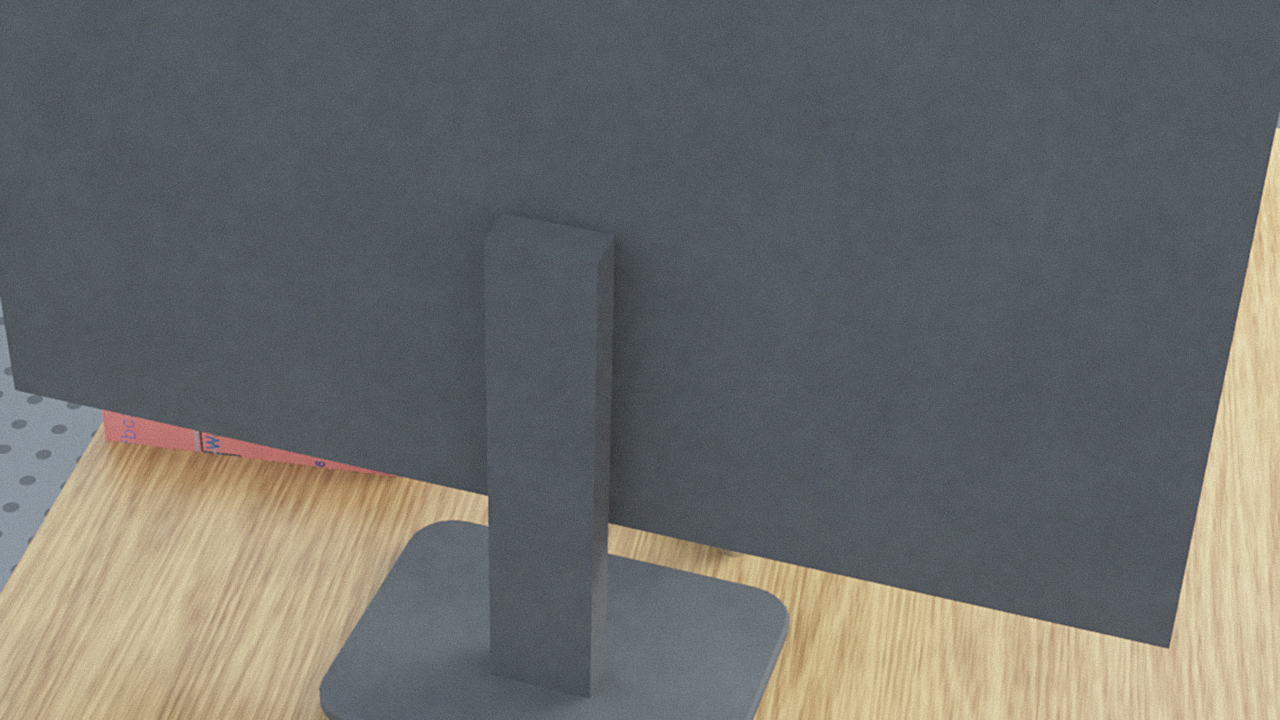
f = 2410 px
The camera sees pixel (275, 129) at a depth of 114.0 cm.
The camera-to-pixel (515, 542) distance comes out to 120.3 cm.
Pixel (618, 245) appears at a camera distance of 111.5 cm.
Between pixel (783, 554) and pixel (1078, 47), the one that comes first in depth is pixel (1078, 47).
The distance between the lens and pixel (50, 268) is 123.4 cm.
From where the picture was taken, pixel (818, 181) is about 106.2 cm away.
